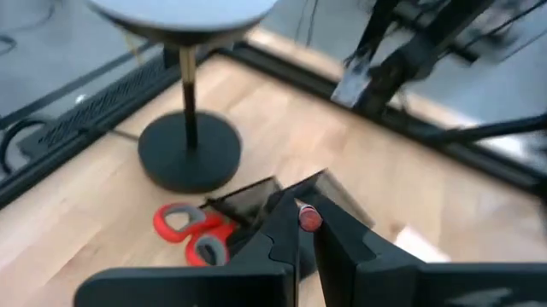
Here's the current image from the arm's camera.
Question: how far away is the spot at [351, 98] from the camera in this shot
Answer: 0.573 metres

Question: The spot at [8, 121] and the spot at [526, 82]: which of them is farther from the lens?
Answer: The spot at [526, 82]

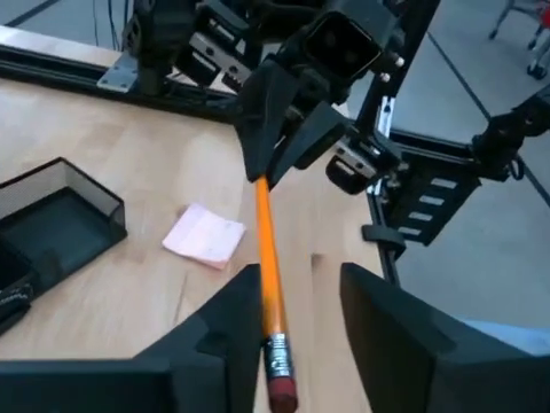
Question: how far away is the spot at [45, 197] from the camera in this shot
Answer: 0.410 metres

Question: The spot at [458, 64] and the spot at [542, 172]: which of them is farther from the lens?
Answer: The spot at [458, 64]

